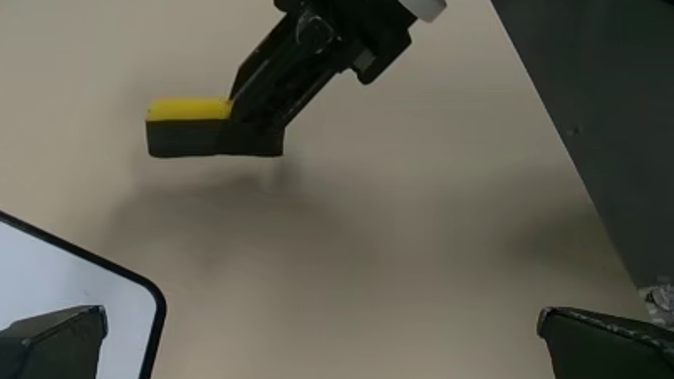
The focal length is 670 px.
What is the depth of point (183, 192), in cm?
34.6
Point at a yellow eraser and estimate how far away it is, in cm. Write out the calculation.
Position in the image: (173, 109)
Edges: (148, 110), (230, 107)
Size in the image = √((230 − 148)² + (110 − 107)²) = 82 px
Physical size ≈ 3.9 cm
Depth = focal length × physical size / size in the image = 670 × 3.9 / 82 = 31.9 cm
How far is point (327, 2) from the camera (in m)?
0.26
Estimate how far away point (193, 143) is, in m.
0.31
